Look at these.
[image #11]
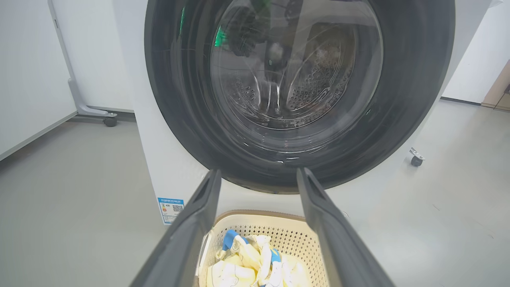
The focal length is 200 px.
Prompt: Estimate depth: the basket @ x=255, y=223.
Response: 47.3 cm

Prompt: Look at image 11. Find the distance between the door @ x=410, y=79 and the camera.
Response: 29.5 cm

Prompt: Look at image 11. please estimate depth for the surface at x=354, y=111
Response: 34.9 cm

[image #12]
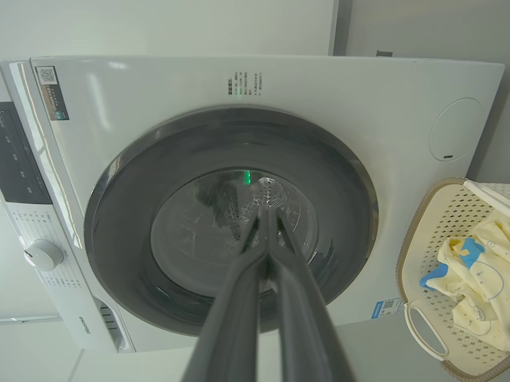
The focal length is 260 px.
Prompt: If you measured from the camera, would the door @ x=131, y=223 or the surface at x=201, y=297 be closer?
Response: the door @ x=131, y=223

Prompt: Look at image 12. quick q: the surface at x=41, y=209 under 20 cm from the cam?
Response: no

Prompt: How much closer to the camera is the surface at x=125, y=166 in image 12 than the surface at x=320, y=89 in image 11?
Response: 5.8 cm

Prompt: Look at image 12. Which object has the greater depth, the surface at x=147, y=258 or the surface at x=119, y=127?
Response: the surface at x=147, y=258

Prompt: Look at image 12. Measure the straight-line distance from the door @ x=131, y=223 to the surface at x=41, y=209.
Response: 12.4 cm

